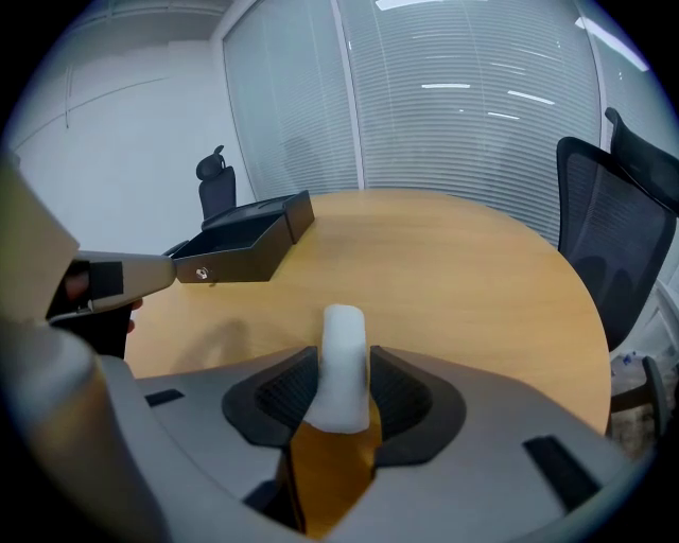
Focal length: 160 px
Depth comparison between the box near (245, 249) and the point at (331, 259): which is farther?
the point at (331, 259)
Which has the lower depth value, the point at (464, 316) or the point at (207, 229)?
the point at (464, 316)
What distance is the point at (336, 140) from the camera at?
approximately 67.2 cm
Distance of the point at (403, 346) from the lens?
approximately 12.1 cm
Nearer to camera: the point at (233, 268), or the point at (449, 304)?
the point at (449, 304)
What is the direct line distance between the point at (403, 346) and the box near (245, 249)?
approximately 20.2 cm
